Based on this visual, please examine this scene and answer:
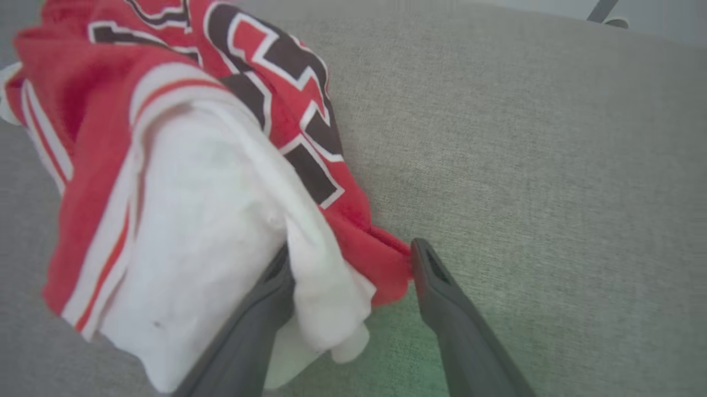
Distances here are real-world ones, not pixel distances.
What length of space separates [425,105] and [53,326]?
0.787 ft

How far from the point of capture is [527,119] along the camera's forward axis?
0.172 metres

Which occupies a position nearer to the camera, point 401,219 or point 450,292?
point 450,292

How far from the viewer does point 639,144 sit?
16.7 centimetres

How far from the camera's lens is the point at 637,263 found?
5.34 inches

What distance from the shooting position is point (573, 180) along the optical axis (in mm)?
154

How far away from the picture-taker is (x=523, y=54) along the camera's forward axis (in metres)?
0.202

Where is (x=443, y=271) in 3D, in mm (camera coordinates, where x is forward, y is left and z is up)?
(90, -30, -24)

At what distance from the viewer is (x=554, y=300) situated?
0.129 metres

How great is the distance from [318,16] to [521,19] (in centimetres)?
17.2

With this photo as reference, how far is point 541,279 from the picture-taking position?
13.3 cm

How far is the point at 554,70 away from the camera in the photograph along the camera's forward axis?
0.195 metres

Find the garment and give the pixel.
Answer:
(183, 220)

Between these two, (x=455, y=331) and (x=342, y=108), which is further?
(x=342, y=108)

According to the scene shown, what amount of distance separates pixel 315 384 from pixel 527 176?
0.153 metres

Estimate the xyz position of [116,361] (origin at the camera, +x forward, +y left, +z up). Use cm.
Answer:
(12.4, 11.2, -7.8)

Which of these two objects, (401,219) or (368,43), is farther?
(368,43)

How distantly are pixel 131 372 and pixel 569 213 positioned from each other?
23.3 centimetres
